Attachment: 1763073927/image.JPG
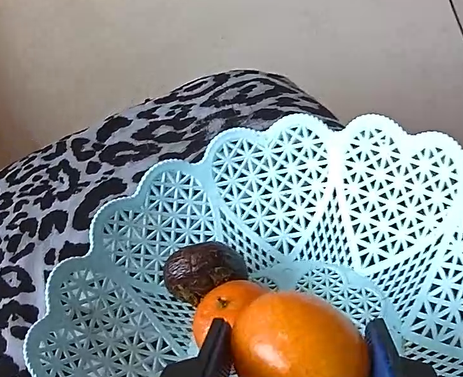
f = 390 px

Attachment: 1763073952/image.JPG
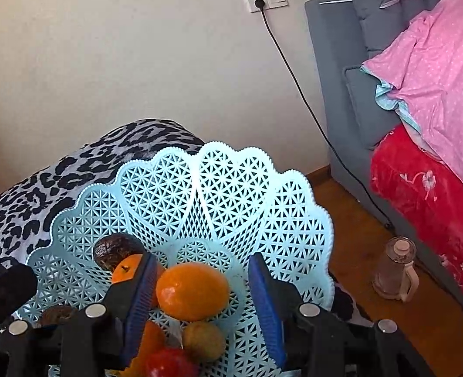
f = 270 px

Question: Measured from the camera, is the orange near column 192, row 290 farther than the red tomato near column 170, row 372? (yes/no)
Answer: yes

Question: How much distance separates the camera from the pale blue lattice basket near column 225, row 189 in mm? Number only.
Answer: 218

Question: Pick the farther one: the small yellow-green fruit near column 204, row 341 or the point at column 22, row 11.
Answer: point at column 22, row 11

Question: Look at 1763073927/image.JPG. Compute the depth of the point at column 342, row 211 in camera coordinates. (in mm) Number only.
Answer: 203

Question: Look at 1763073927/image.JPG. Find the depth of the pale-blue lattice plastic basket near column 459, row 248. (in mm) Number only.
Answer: 148

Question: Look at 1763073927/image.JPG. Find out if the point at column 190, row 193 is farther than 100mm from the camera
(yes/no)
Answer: yes

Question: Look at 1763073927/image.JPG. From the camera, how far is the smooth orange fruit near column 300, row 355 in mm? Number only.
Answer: 96

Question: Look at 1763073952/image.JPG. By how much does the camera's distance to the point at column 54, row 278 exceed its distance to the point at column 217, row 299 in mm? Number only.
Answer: 25

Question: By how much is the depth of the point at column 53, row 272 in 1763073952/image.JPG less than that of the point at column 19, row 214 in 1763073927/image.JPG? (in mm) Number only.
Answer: 199

